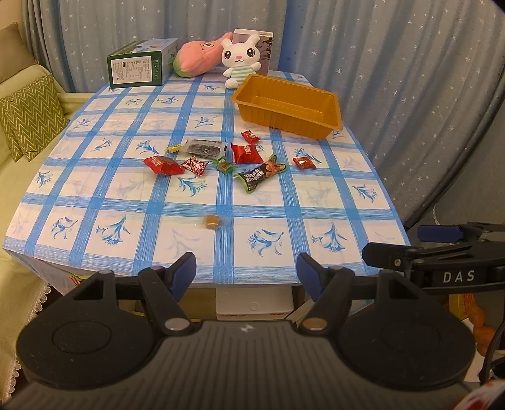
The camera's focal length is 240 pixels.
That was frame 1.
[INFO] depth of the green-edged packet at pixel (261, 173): 0.430 metres
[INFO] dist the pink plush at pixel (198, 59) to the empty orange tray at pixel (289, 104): 0.354 metres
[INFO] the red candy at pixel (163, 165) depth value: 0.400 metres
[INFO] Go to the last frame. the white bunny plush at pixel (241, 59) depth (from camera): 0.645 metres
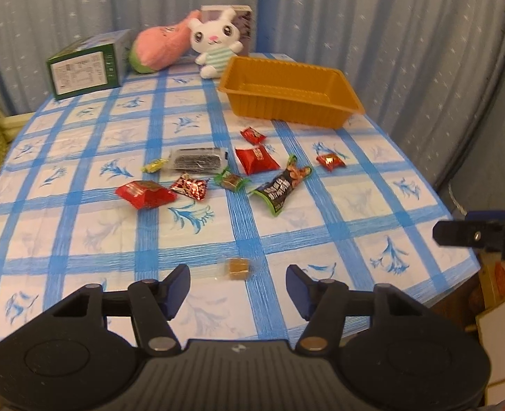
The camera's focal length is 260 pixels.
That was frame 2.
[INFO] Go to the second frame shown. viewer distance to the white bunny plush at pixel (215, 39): 0.538 metres
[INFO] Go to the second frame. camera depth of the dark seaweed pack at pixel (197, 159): 0.360 metres
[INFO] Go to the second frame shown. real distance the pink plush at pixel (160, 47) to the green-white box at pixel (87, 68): 0.204 metres
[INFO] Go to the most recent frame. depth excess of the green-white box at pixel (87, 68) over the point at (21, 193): 0.191 metres
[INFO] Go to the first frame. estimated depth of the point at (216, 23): 0.825 metres
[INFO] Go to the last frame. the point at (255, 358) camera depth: 0.055 metres
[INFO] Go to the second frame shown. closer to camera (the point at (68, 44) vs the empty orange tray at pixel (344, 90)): the empty orange tray at pixel (344, 90)
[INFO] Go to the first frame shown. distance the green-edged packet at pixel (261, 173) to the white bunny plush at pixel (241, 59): 0.444 metres
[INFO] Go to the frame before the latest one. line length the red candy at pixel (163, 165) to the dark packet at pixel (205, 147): 0.102 metres
